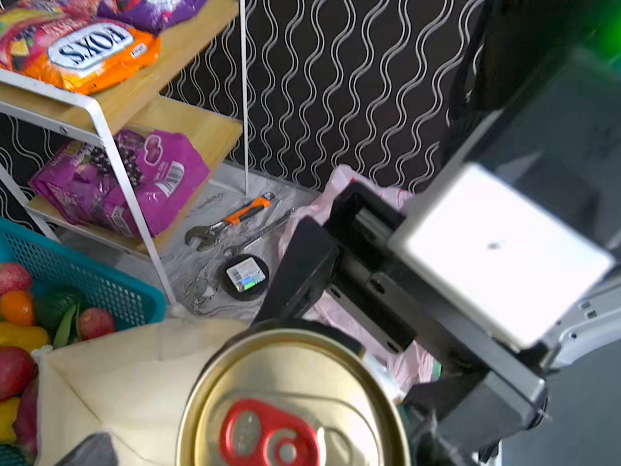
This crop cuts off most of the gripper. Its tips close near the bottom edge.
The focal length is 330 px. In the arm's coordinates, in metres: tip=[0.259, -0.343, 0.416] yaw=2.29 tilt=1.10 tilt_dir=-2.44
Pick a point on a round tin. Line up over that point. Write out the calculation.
Round tin: at (293, 465)
Going straight down, the gripper lands at: (264, 456)
Offset right in the picture: about 0.006 m
Offset up in the picture: about -0.004 m
Picture right, in the arm's axes = (cos(yaw), sin(yaw)) = (cos(2.29), sin(2.29)) = (-0.659, 0.752)
Picture up, in the arm's axes = (-sin(yaw), cos(yaw)) = (-0.752, -0.659)
Move = offset right * picture right + offset up * picture up = 0.006 * (-0.659, 0.752) + (-0.004) * (-0.752, -0.659) = (-0.001, 0.007) m
Goal = tip + move = (0.259, -0.343) + (-0.001, 0.007) = (0.258, -0.336) m
Distance to move = sqrt((-0.001)^2 + 0.007^2) = 0.007 m
Lined up before moving (within 0.02 m)? 0.007 < 0.02, so yes
